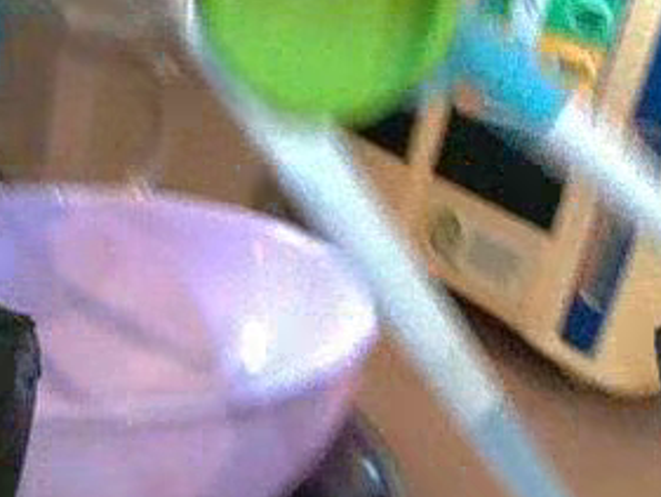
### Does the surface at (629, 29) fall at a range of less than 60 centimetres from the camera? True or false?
True

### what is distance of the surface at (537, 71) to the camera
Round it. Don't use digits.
Eleven centimetres

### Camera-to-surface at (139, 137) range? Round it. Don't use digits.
Forty centimetres

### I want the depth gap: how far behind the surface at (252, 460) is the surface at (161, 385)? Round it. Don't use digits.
Eight centimetres

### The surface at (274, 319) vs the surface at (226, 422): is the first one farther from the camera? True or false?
True

